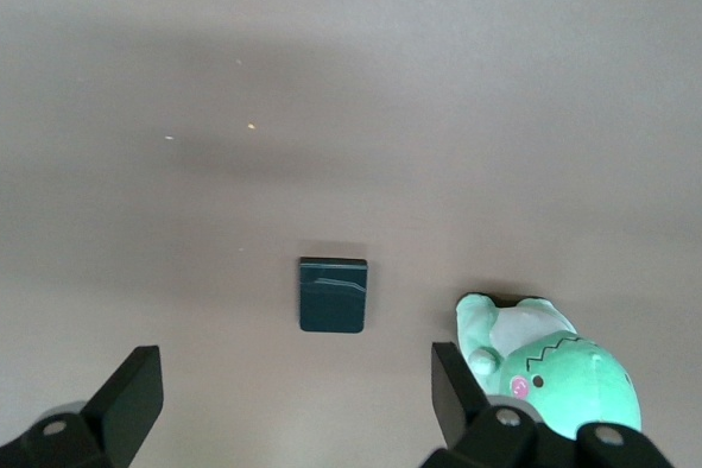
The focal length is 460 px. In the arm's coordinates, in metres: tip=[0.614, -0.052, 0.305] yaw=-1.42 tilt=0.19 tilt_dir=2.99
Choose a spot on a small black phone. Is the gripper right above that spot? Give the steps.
Small black phone: pixel (333, 295)
Going straight down, the gripper lands at: (329, 156)
Gap right in the picture ≈ 0.001 m
Gap up in the picture ≈ -0.150 m
Picture right, in the arm's axes = (cos(yaw), sin(yaw)) = (cos(-1.42), sin(-1.42)) = (0.150, -0.989)
Picture up, in the arm's axes = (-sin(yaw), cos(yaw)) = (0.989, 0.150)
Move = gap right * picture right + gap up * picture up = 0.001 * (0.150, -0.989) + (-0.150) * (0.989, 0.150) = (-0.148, -0.023) m
New position = tip + move = (0.614, -0.052) + (-0.148, -0.023) = (0.466, -0.075) m
Distance to move = sqrt((-0.148)^2 + (-0.023)^2) = 0.150 m
Lined up (within 0.02 m)? 0.150 >= 0.02, so no
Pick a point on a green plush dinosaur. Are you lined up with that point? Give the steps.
Green plush dinosaur: pixel (551, 373)
Going straight down, the gripper lands at: (329, 156)
Gap right in the picture ≈ 0.173 m
Gap up in the picture ≈ -0.135 m
Picture right, in the arm's axes = (cos(yaw), sin(yaw)) = (cos(-1.42), sin(-1.42)) = (0.150, -0.989)
Picture up, in the arm's axes = (-sin(yaw), cos(yaw)) = (0.989, 0.150)
Move = gap right * picture right + gap up * picture up = 0.173 * (0.150, -0.989) + (-0.135) * (0.989, 0.150) = (-0.108, -0.191) m
New position = tip + move = (0.614, -0.052) + (-0.108, -0.191) = (0.506, -0.243) m
Distance to move = sqrt((-0.108)^2 + (-0.191)^2) = 0.219 m
Lined up (within 0.02 m)? 0.219 >= 0.02, so no
